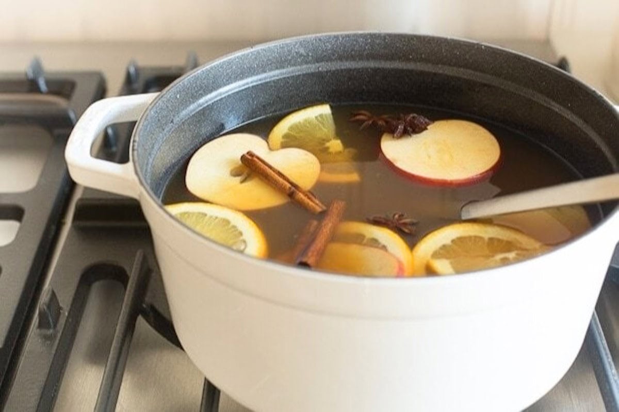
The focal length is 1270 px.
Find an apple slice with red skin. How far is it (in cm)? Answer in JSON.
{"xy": [443, 153], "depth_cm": 73.3}
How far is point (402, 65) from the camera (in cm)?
74.8
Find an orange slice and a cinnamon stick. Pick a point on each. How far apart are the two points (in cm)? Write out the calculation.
Orange slice: pixel (471, 248), depth ~ 66.2 cm
Cinnamon stick: pixel (281, 182), depth ~ 70.5 cm
Offset in the image plane ~ 10.6 cm
Depth offset = 70.5 - 66.2 = 4.3 cm
Straight-line distance = sqrt(offset in the image plane**2 + depth offset**2) = sqrt(10.6**2 + 4.3**2) = 11.4 cm
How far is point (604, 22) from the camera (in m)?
0.93
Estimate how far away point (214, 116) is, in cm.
73.8
